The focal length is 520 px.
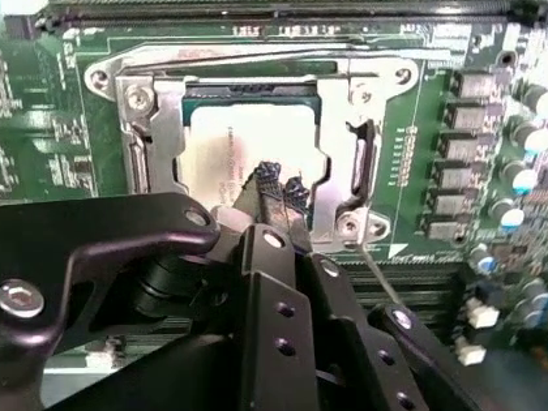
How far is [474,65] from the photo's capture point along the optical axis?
0.168 m

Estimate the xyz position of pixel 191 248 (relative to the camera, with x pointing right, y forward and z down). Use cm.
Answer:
(-1.7, 10.7, 0.9)

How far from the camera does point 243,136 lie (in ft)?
0.537

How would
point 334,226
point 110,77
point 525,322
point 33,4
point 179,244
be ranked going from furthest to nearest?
point 525,322 → point 334,226 → point 110,77 → point 33,4 → point 179,244

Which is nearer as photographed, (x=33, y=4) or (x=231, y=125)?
(x=33, y=4)

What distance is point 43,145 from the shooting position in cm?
16.8

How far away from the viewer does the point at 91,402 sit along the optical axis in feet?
0.208

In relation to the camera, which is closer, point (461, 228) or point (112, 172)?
point (112, 172)

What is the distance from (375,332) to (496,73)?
10.6cm

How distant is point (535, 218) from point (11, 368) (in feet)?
0.614

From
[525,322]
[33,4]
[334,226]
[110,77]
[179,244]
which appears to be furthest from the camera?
[525,322]

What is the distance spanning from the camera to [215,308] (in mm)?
109

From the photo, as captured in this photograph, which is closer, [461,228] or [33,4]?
[33,4]

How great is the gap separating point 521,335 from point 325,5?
16.3 centimetres

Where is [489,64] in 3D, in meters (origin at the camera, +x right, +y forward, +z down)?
(0.066, 0.168, -0.043)

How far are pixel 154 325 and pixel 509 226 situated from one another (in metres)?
0.137

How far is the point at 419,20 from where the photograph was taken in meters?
0.158

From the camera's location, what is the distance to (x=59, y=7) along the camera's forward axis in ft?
0.467

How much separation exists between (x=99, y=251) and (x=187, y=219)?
0.026 metres

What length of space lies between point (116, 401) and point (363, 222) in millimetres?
135

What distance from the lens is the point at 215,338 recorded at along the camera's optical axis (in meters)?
0.086

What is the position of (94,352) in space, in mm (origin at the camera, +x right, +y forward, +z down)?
(-69, 192, 57)

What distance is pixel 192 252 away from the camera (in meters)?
0.109
